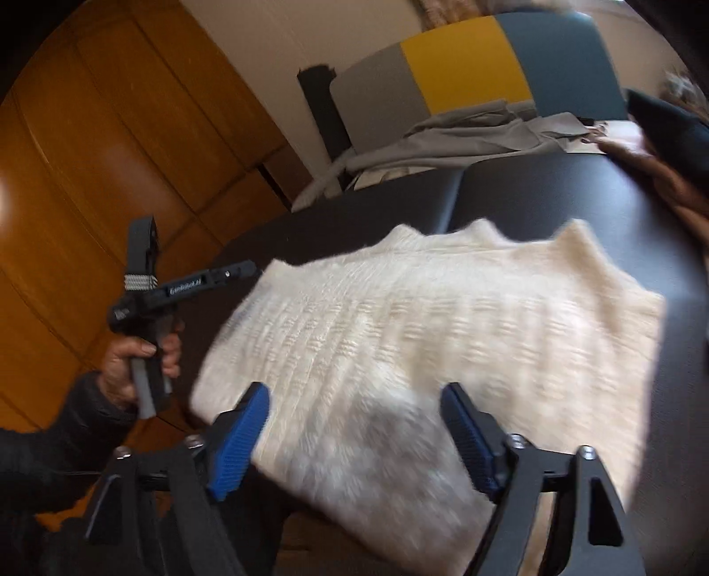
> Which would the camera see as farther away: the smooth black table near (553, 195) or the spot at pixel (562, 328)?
The smooth black table near (553, 195)
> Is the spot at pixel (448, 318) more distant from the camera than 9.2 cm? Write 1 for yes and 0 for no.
1
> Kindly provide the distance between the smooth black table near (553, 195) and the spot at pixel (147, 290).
Roughly 49.3 cm
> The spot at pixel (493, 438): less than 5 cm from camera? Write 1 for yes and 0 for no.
0
